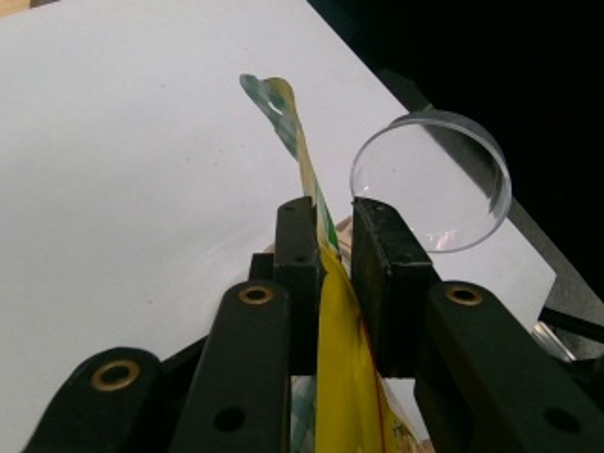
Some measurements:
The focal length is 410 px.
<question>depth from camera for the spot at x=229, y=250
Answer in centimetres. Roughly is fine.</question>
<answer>31 centimetres</answer>
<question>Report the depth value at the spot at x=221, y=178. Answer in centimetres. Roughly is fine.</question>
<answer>33 centimetres</answer>
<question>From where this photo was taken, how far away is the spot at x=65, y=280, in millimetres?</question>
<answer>253 millimetres</answer>
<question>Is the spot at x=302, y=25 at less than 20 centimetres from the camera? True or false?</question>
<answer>False</answer>
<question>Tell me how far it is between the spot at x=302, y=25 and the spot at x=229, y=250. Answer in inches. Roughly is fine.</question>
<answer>11 inches</answer>
